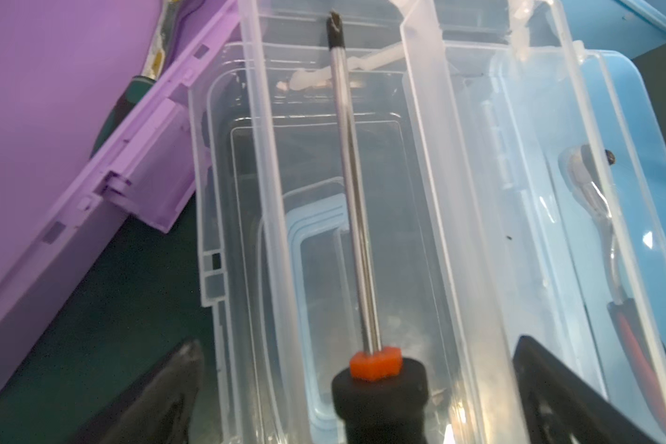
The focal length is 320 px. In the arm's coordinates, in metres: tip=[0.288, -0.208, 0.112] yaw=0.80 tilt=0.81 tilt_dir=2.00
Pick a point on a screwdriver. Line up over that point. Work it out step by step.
Screwdriver: at (375, 433)
Spot straight below the gripper: (358, 360)
Offset right in the image ≈ 0.000 m
Offset up in the image ≈ -0.013 m
Image right, in the arm's axes = (cos(yaw), sin(yaw)) = (cos(0.80), sin(0.80)) = (0.697, 0.717)
Image up, in the arm's axes = (-sin(yaw), cos(yaw)) = (-0.717, 0.697)
Move = offset right × image right + offset up × image up = 0.000 × (0.697, 0.717) + (-0.013) × (-0.717, 0.697) = (0.009, -0.009) m
Goal = tip + move = (0.288, -0.208) + (0.009, -0.009) = (0.297, -0.217) m
Length of the move = √(0.009² + (-0.009)²) = 0.013 m
Lined up before the move (within 0.02 m)? 0.013 < 0.02, so yes
